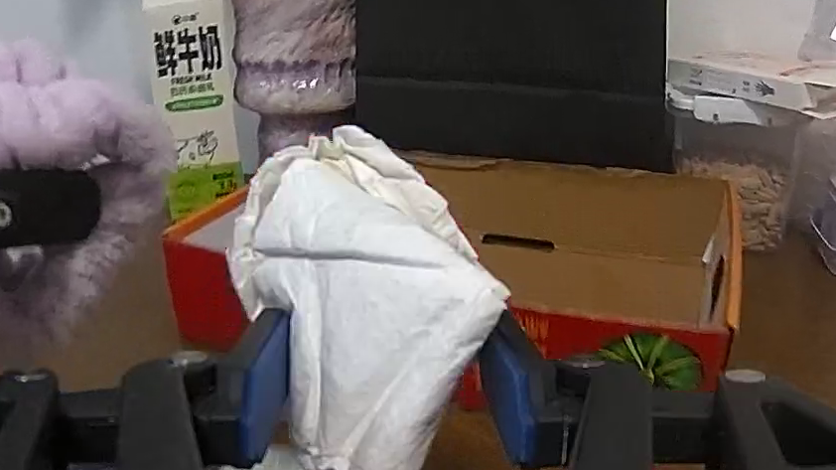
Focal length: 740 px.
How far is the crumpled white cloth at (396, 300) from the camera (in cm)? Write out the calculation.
Real size ≈ 3.8 cm
Edge pixels: (293, 340), (484, 267)
Size in pixels = √((484 − 293)² + (340 − 267)²) = 204 px
Distance from the camera = focal length × real size / size in pixels = 740 × 3.8 / 204 = 13.8 cm
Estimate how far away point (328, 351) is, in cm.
13.1
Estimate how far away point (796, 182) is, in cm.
55.2
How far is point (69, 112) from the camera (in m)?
0.165
